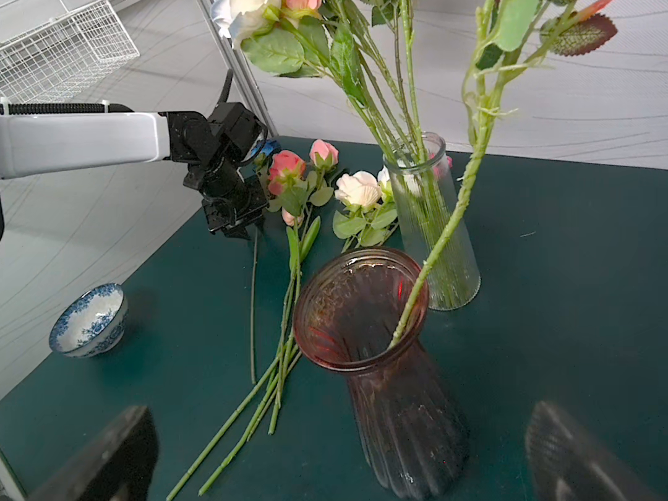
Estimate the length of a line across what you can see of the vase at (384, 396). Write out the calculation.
Real span ≈ 22.2 cm
Endpoints: (343, 254), (415, 499)
Span in the image = √((415 - 343)² + (499 - 254)²) = 255 px
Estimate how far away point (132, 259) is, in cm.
84.2
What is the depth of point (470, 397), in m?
0.438
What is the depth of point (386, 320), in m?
0.329
